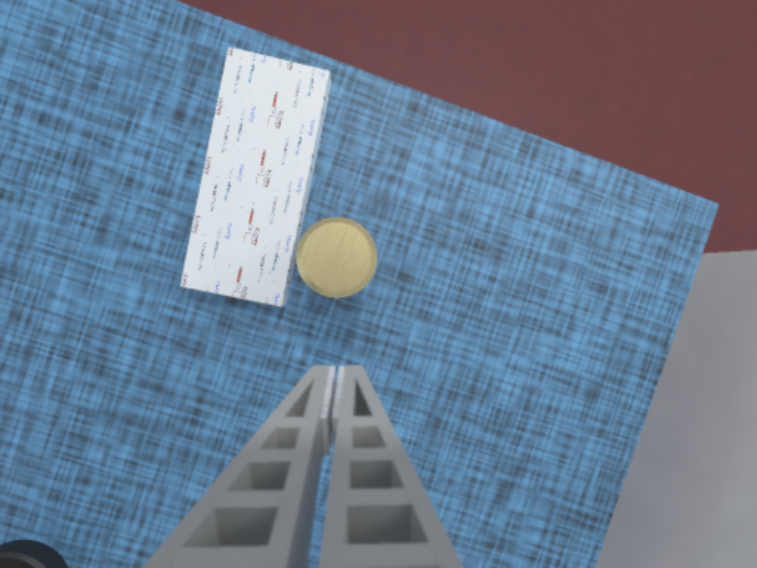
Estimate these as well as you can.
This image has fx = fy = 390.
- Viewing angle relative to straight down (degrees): 4
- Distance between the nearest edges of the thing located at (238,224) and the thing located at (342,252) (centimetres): 2.0
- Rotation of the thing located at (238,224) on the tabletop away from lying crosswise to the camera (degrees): 78
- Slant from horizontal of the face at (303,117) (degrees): 0
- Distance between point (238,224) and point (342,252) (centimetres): 14.8
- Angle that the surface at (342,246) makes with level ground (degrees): 0
